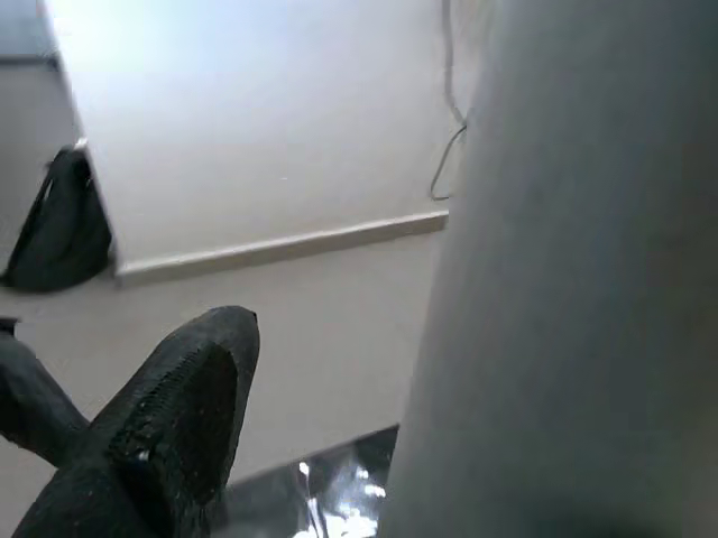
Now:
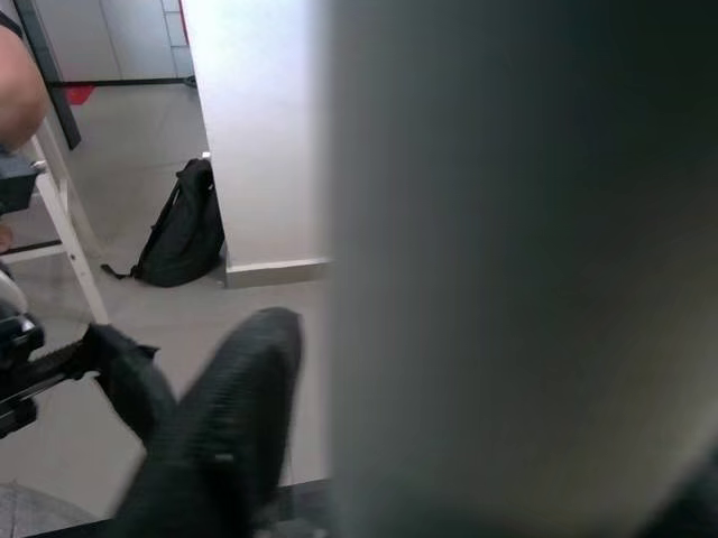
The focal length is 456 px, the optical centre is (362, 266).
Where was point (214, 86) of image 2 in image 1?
[83, 63]
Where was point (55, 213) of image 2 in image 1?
out of view
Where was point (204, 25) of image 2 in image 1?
out of view
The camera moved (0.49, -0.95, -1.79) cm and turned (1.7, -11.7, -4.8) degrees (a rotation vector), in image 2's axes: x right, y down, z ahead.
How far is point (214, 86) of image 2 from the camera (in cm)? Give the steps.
Match in image 1: (83, 63)
Lens distortion: small
Corrected for the turn = (83, 63) rotated by (-1.7, 11.7, 4.8) degrees = (216, 80)
Disparity in y = 80 - 86 = -6 px, too small to triangulate
Depth by eye ≈ 102.9 cm
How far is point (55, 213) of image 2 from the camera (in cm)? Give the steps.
Match in image 1: out of view, so can't triangulate
Depth by eye ≈ 94.9 cm
